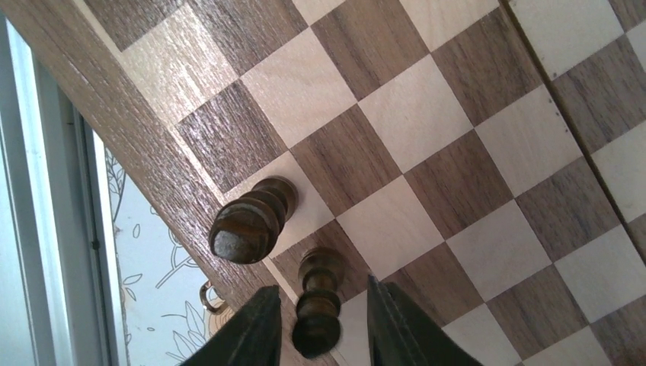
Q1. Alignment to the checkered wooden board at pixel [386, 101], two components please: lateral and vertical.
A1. Centering the claw on the checkered wooden board means moving it 19 millimetres to the right and 49 millimetres up.

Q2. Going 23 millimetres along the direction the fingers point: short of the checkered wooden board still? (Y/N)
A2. Y

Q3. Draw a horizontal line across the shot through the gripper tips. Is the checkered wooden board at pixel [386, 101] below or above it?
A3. The checkered wooden board at pixel [386, 101] appears above the gripper tips in the shot.

